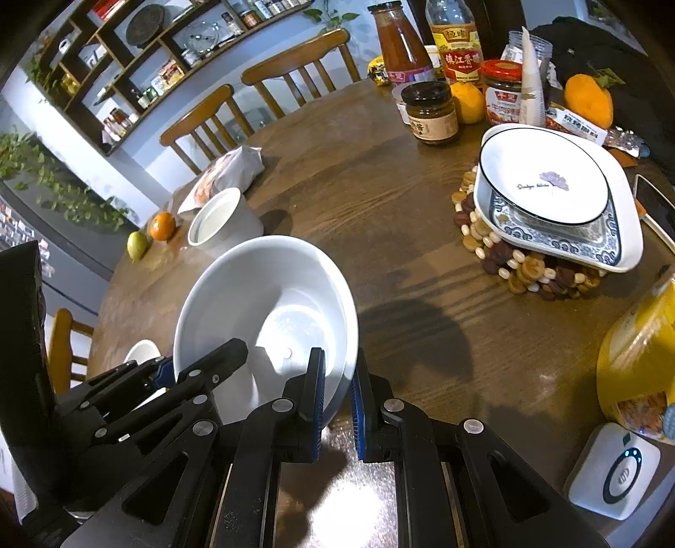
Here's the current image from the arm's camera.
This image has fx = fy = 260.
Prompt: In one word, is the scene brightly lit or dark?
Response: Bright

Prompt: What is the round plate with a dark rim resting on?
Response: The round plate is on a squarish white dish with a blue pattern.

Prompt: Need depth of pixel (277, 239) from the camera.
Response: The camera is 13.6 cm from pixel (277, 239).

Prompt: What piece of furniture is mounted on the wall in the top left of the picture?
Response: A wooden shelf

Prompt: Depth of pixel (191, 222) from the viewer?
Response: Approximately 44.3 cm.

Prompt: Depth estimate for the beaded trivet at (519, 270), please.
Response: 15.0 cm from the camera.

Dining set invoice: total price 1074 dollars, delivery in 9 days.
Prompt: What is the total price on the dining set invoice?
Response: The total price is 1074 dollars.

